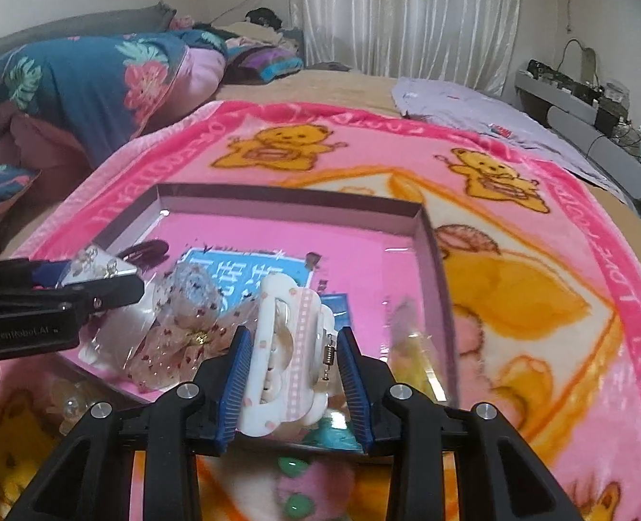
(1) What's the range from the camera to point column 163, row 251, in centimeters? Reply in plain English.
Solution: Point column 163, row 251 has a depth from the camera of 24.8cm.
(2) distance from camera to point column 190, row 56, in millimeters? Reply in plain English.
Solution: Relative to the camera, point column 190, row 56 sits at a depth of 527mm.
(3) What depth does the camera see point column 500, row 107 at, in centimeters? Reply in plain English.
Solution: Relative to the camera, point column 500, row 107 sits at a depth of 105.6cm.
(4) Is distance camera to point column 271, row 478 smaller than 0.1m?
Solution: no
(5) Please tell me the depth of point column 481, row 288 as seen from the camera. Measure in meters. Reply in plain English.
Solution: Along the camera's viewing axis, point column 481, row 288 is 0.244m out.
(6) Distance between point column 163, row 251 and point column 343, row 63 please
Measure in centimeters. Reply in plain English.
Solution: The Euclidean distance from point column 163, row 251 to point column 343, row 63 measures 261.3cm.
